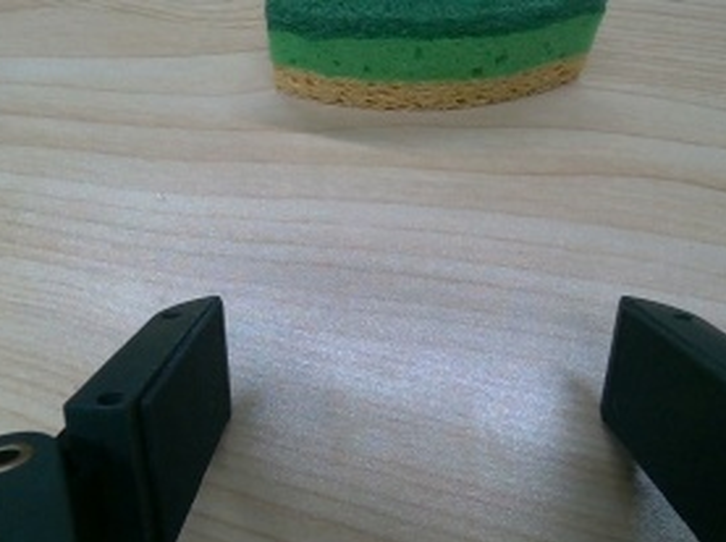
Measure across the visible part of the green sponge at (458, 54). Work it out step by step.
Real span ~ 7.8 cm
Edges: (271, 54), (585, 54)
Span in pixels = 585 - 271 = 314 px
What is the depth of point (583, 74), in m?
0.152
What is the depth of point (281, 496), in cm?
10.2
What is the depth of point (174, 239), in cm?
12.7
